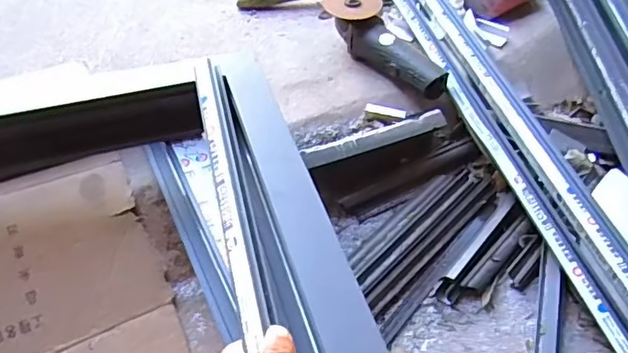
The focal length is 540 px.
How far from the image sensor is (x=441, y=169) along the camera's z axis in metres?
0.85

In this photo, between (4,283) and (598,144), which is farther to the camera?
(598,144)

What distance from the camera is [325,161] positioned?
0.77 m

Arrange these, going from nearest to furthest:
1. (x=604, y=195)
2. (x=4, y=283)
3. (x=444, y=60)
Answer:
(x=4, y=283), (x=604, y=195), (x=444, y=60)

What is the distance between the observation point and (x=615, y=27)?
859 mm

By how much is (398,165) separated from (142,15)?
610 mm

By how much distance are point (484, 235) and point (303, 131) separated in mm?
315

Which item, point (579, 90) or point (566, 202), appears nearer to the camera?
point (566, 202)

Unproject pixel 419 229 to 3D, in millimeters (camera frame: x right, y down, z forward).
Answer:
(156, 78, 796)

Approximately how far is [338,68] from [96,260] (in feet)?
1.64

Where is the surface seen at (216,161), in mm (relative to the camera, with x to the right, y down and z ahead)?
(-100, -16, 559)

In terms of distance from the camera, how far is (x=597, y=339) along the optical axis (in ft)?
2.33

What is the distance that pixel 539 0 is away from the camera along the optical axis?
3.436 feet

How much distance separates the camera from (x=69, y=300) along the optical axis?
0.70 meters

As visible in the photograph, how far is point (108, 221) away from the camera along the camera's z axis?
0.74 m

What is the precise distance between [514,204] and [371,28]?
0.38m

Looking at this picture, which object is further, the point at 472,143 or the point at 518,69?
the point at 518,69

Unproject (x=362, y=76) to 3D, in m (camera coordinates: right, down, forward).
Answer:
(0.084, -0.172, 0.924)

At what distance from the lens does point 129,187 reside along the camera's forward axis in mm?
766

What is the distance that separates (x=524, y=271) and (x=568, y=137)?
28.0 cm

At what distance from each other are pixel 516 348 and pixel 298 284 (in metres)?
0.37

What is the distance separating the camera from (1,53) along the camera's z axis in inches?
39.44

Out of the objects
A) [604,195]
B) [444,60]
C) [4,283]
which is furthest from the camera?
[444,60]
